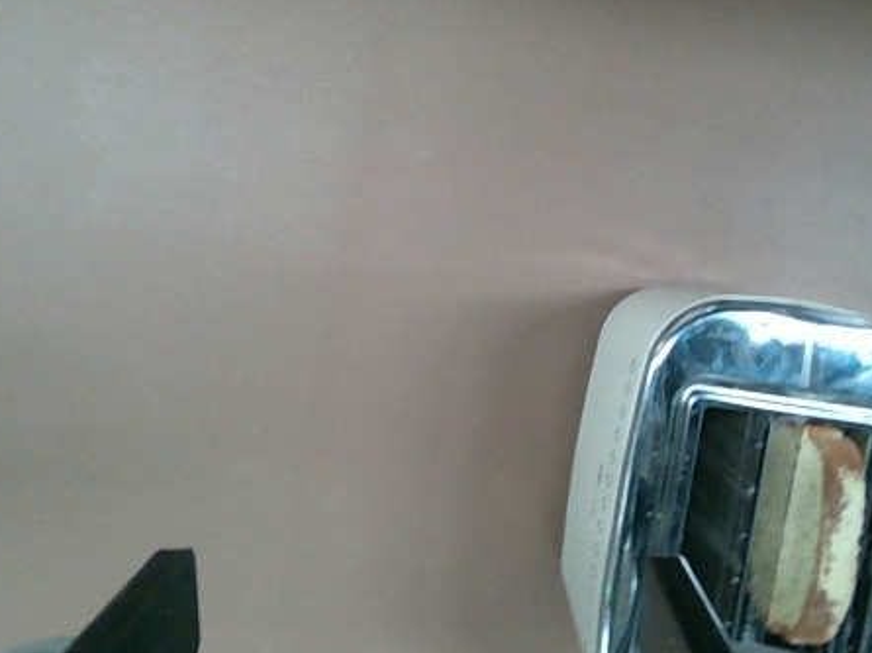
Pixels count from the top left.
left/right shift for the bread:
18.1 cm right.
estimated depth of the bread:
38.0 cm.
